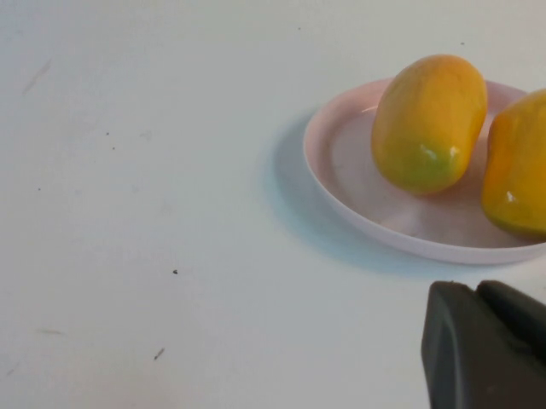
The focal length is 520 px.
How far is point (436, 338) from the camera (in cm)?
9.8
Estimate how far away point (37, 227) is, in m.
0.315
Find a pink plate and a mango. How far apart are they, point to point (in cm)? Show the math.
Pink plate: pixel (446, 227), depth ≈ 30.5 cm
Mango: pixel (431, 112), depth ≈ 28.7 cm
Difference across the image ≈ 6.6 cm
Depth difference = 30.5 - 28.7 = 1.8 cm
Distance = sqrt(difference across the image^2 + depth difference^2) = sqrt(6.6^2 + 1.8^2) = 6.8 cm
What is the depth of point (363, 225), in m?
0.290
